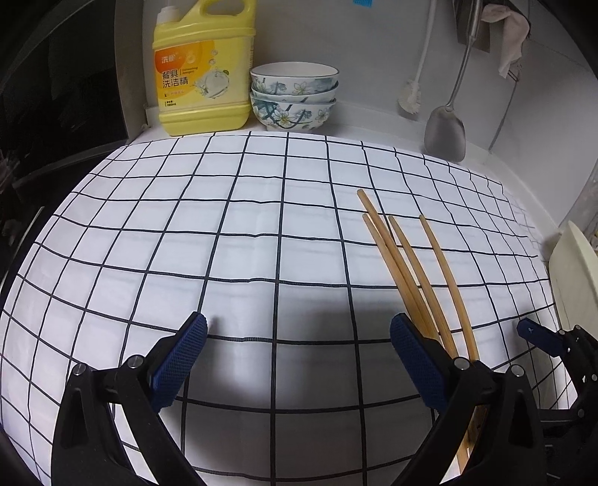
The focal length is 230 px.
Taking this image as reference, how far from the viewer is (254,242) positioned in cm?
16.4

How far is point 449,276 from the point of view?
162 mm

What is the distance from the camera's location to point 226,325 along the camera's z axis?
0.122 metres

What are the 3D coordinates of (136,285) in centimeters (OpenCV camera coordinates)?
(-11.2, 2.5, 12.8)

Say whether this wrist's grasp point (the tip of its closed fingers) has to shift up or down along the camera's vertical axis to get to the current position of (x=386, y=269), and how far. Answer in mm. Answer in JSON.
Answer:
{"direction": "up", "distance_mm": 20}

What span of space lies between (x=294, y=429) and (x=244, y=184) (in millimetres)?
198

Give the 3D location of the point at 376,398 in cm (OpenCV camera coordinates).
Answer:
(4.3, 8.2, 10.3)

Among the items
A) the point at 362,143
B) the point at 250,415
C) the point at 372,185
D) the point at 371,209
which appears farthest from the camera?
the point at 362,143

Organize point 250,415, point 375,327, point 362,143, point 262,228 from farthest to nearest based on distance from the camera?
1. point 362,143
2. point 262,228
3. point 375,327
4. point 250,415

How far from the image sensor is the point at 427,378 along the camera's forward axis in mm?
65

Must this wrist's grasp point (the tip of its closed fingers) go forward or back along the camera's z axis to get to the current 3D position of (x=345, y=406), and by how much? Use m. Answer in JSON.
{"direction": "back", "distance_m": 0.031}

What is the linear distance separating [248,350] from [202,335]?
2.7cm

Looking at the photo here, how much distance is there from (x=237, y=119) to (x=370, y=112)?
232 mm

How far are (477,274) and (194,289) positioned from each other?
23.8 cm

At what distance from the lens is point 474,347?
0.120 m

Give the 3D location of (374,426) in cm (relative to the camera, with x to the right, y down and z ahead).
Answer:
(4.1, 9.6, 9.2)

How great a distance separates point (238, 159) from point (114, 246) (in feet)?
0.505

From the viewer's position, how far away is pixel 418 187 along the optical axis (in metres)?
0.242

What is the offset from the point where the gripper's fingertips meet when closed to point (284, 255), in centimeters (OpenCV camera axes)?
(-1.0, -3.1, 2.8)

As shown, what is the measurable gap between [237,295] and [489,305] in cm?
20.8

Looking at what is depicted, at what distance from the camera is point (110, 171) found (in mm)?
201

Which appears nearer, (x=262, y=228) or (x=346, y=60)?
(x=262, y=228)

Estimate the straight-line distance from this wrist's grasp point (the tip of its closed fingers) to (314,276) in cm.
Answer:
2.9

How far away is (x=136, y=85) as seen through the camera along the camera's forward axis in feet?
0.769

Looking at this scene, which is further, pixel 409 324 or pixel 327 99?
pixel 327 99

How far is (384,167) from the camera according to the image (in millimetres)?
250

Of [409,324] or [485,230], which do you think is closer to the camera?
[409,324]
